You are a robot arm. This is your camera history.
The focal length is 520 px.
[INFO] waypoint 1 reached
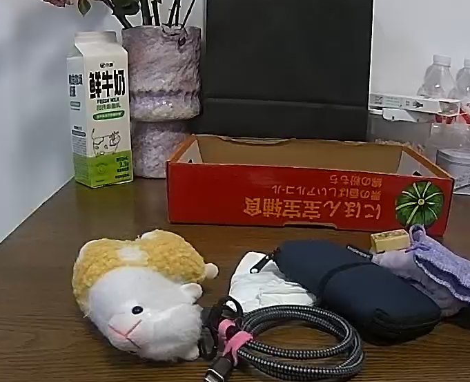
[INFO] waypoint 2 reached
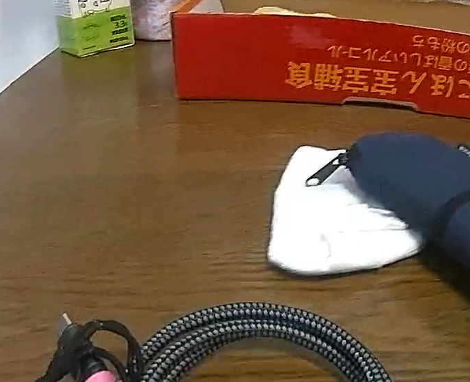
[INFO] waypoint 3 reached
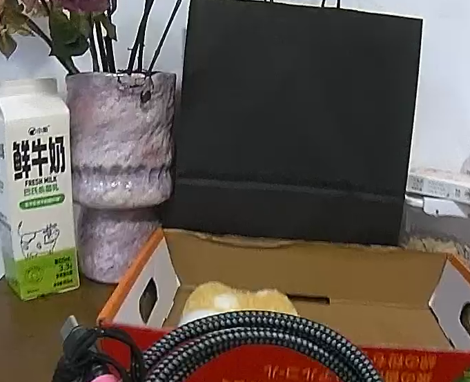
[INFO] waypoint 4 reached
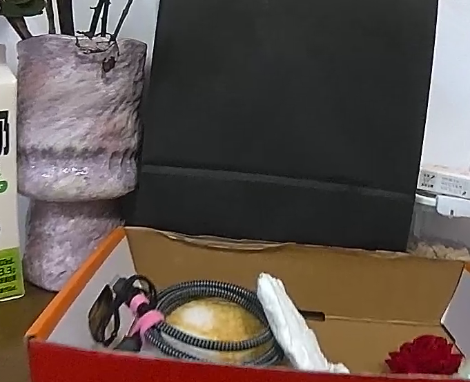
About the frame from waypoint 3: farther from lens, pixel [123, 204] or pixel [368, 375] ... Pixel [123, 204].
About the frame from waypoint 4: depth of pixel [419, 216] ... 484 mm.
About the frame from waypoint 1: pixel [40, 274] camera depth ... 448 mm.
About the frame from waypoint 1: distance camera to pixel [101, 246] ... 354 mm.
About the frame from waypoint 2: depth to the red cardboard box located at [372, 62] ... 374 mm.
